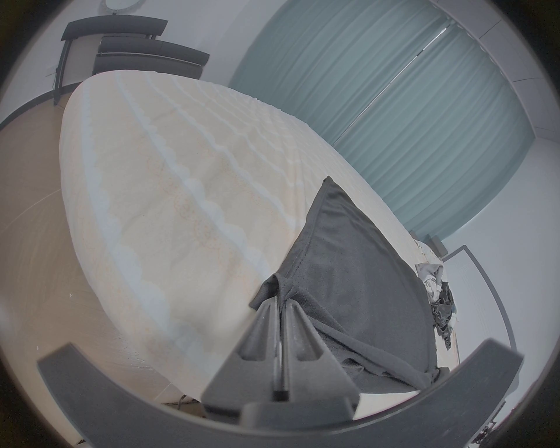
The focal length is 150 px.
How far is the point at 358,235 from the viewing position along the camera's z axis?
26.4 centimetres

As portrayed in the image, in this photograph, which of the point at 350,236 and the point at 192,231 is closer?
the point at 192,231

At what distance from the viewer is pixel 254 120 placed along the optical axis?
1.160 feet

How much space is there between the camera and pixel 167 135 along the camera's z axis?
140mm

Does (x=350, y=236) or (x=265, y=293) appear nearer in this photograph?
(x=265, y=293)

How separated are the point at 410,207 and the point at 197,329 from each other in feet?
6.377

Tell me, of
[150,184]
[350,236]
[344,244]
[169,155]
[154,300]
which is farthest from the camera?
[350,236]

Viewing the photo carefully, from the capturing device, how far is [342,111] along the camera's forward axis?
1217mm

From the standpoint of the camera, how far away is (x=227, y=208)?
0.137m

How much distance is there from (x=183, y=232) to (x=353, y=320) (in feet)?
0.581

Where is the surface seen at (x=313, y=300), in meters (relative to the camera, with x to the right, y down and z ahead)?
(0.029, 0.064, 0.116)

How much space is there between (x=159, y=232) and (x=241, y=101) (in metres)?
0.557

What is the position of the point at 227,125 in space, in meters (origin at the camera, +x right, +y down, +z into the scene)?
(-0.095, -0.183, 0.244)

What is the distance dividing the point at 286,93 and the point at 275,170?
1750mm

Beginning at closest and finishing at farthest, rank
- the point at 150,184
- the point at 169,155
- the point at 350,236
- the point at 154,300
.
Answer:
the point at 154,300, the point at 150,184, the point at 169,155, the point at 350,236

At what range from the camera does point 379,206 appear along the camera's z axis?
0.757 m

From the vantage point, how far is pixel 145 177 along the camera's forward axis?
3.92 inches

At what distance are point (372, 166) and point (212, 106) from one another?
1.565 m

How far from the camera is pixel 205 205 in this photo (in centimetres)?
12.3

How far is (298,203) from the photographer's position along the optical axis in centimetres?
21.5

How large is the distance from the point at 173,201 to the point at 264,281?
97mm

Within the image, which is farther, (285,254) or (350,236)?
(350,236)

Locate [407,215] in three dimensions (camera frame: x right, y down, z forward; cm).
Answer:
(142.7, -10.0, 136.4)
